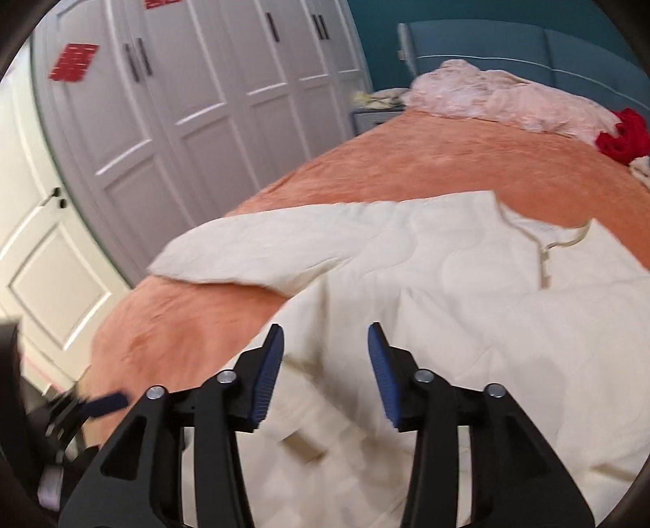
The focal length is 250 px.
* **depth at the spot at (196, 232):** 46 centimeters
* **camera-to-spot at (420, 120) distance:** 86 centimeters
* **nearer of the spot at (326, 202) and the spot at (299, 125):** The spot at (326, 202)
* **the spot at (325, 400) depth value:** 17 centimeters
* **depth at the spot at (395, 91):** 129 centimeters
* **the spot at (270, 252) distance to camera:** 32 centimeters
